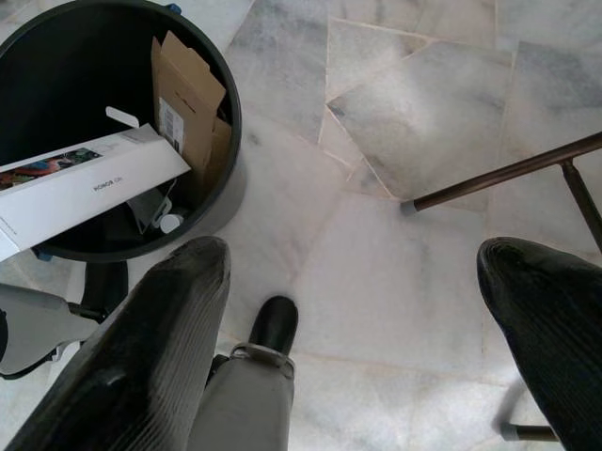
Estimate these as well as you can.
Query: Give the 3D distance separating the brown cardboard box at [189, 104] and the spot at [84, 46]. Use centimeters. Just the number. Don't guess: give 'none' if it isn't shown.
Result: 13.7
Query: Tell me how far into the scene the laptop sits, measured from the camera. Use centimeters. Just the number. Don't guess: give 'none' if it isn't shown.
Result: none
